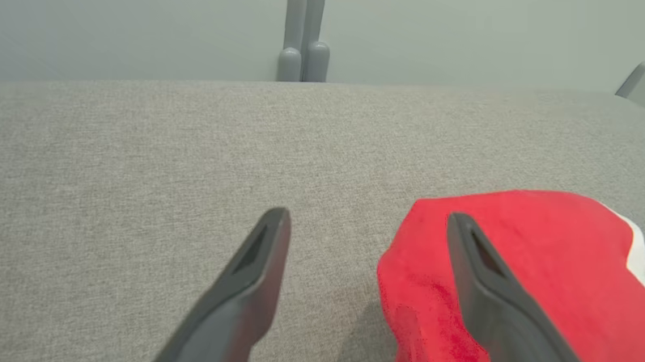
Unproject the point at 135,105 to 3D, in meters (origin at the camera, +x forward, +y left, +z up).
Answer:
(0.305, 0.137, 0.056)

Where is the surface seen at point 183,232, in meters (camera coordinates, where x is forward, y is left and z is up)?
(0.225, 0.077, -0.029)

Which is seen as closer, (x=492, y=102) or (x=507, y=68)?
(x=492, y=102)

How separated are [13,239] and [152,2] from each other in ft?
1.39

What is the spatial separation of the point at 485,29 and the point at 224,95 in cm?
60.3

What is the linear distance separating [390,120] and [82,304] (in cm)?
25.7

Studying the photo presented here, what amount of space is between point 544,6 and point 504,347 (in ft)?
2.83

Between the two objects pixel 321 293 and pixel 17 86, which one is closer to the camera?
pixel 321 293

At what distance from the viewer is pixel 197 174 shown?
257mm

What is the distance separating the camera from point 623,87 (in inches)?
38.26

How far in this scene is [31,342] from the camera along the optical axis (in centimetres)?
17.4

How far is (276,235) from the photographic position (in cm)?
9.3

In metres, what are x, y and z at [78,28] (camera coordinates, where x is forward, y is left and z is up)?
(0.530, 0.309, 0.194)

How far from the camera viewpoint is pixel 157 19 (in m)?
0.55

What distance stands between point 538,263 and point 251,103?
253 mm

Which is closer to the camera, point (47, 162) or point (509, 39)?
point (47, 162)

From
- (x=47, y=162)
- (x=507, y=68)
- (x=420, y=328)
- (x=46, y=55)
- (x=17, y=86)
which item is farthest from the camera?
(x=507, y=68)

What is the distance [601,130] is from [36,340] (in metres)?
0.51

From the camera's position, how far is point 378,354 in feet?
0.63

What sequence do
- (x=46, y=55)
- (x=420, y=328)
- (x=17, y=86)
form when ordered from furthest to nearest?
1. (x=46, y=55)
2. (x=17, y=86)
3. (x=420, y=328)

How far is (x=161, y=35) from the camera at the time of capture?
56.7 centimetres

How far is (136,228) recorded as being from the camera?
22.2 centimetres

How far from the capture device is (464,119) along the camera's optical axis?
1.215 feet
